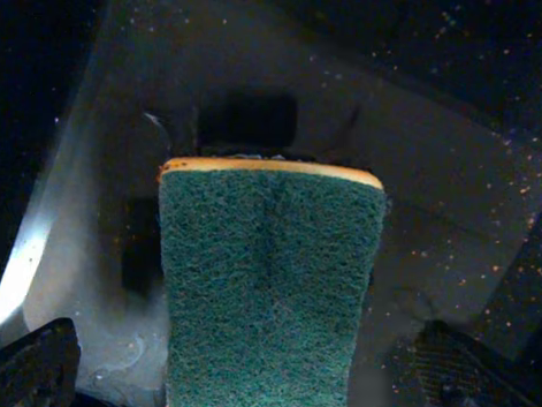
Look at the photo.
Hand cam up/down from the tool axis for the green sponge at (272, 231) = up
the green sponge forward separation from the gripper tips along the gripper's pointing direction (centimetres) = 0.8
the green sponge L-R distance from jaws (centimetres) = right: 0.7
